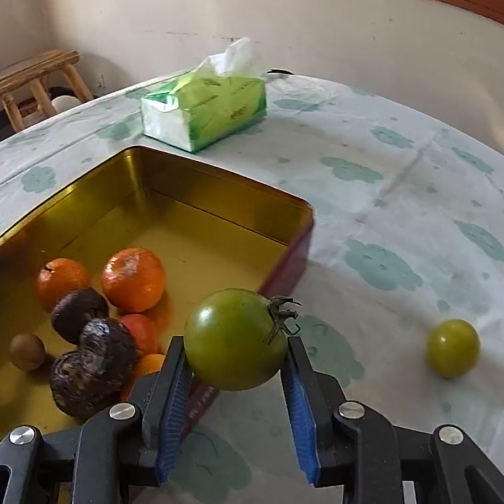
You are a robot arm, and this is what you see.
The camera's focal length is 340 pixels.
- Tell me how wide the green tomato at column 229, row 351 is. Report lengths in cm. Roughly is fine.
- 3 cm
- So how far is the gold tin tray at column 220, row 229 from the green tomato at column 229, row 351 (cm)? Roughly is fine.
- 18 cm
- Which lies at a shorter distance from the camera: the green tomato at column 229, row 351 or the gold tin tray?
- The green tomato
